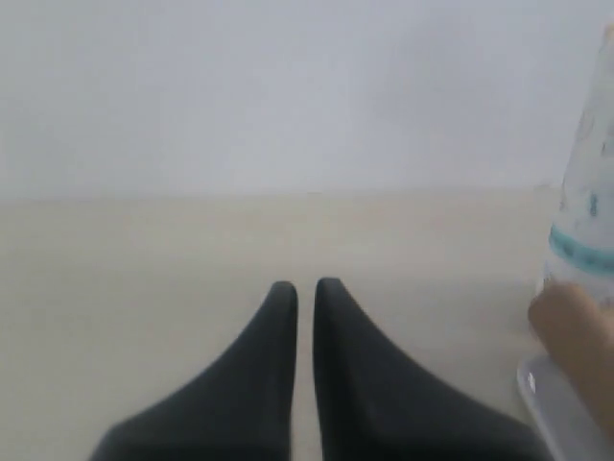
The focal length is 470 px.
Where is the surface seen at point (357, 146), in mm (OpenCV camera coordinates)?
(74, -88, 665)

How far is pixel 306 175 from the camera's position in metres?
0.684

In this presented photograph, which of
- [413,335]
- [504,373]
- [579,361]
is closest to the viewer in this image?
[579,361]

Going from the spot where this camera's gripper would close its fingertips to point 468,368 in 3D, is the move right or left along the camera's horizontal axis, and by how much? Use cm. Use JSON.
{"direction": "right", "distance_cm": 13.4}

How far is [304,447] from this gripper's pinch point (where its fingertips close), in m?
0.251

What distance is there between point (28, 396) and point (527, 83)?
652 millimetres

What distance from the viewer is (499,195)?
693 millimetres

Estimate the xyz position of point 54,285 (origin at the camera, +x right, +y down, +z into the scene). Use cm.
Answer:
(-27.2, 8.3, 51.7)

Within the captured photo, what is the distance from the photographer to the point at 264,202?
2.272 feet

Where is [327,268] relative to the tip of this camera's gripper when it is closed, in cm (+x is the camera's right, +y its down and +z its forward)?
(2.4, 3.5, 41.3)

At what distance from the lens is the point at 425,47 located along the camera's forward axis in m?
0.604

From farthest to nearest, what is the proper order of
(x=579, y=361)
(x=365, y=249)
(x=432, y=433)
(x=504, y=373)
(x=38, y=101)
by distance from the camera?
(x=38, y=101), (x=365, y=249), (x=504, y=373), (x=579, y=361), (x=432, y=433)

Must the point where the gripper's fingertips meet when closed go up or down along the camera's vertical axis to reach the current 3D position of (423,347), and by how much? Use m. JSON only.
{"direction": "down", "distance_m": 0.090}

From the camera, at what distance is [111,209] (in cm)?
68.1

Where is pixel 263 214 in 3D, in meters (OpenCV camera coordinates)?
(-0.058, 0.008, 0.655)

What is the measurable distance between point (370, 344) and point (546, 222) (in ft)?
2.010

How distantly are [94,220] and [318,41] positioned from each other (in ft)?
1.262

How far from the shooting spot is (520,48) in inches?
23.93

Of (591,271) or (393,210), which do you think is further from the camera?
(393,210)

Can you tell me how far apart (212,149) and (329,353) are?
0.599 m

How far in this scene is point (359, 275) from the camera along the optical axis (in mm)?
519

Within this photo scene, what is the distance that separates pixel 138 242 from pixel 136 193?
0.124m

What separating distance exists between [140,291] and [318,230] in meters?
0.227

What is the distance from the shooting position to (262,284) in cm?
50.8

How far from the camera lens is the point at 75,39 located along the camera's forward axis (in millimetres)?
594

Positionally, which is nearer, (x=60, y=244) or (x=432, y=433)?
(x=432, y=433)
